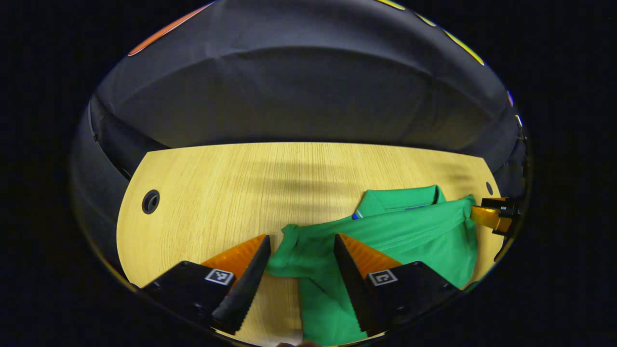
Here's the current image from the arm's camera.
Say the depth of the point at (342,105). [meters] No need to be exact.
That's 0.18m.

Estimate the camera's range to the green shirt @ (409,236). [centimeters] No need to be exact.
It's about 14cm away.

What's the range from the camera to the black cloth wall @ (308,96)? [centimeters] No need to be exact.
Roughly 17cm.

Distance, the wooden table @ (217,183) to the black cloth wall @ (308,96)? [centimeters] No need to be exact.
Roughly 18cm in a straight line.

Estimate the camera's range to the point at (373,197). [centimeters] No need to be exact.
That's 17cm.

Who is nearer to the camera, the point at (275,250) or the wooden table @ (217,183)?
The point at (275,250) sits closer.

